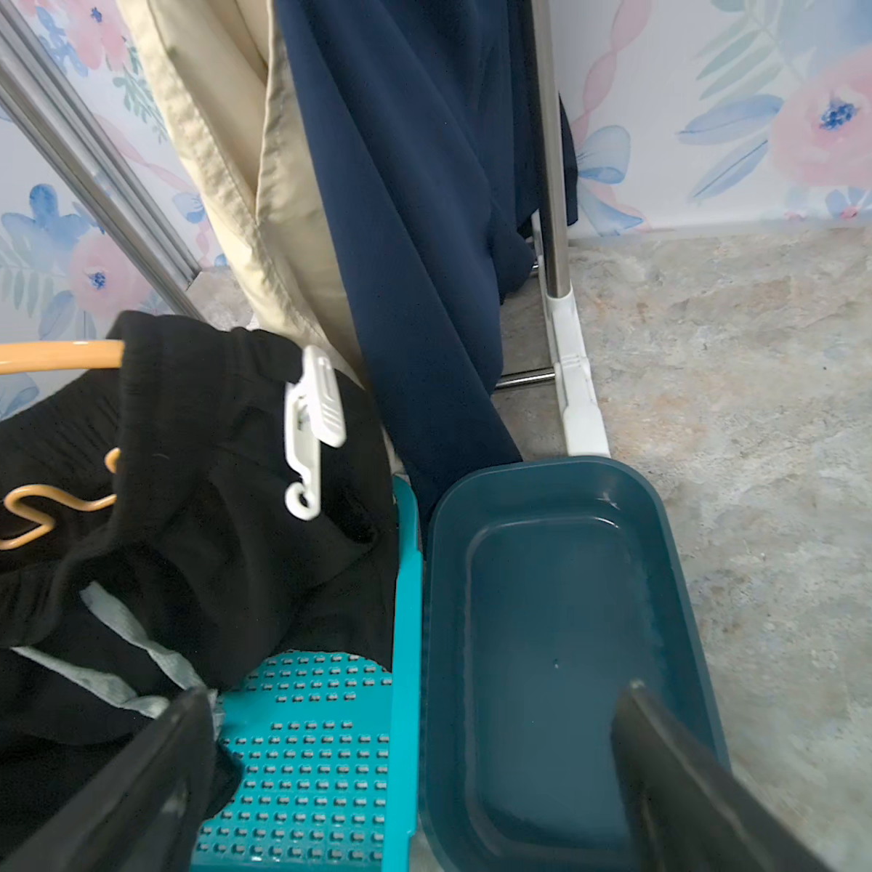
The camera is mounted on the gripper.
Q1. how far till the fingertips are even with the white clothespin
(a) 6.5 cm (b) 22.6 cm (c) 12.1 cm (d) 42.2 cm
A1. c

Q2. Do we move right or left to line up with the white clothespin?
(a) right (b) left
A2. b

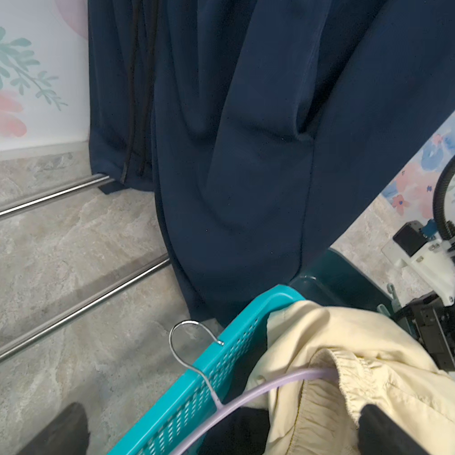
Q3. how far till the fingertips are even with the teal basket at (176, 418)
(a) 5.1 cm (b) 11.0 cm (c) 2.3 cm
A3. b

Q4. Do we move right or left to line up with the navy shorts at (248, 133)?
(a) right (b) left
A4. a

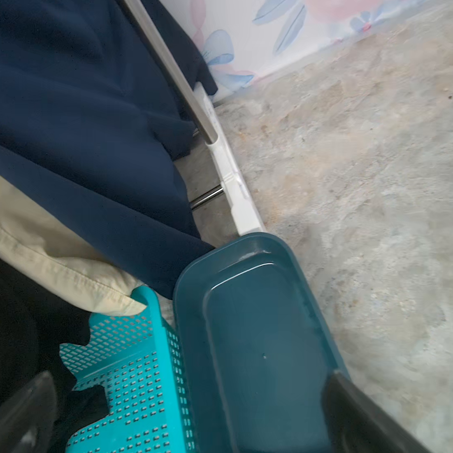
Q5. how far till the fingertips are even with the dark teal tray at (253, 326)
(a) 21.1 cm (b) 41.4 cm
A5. a

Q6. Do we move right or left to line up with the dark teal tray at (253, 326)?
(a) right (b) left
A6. a

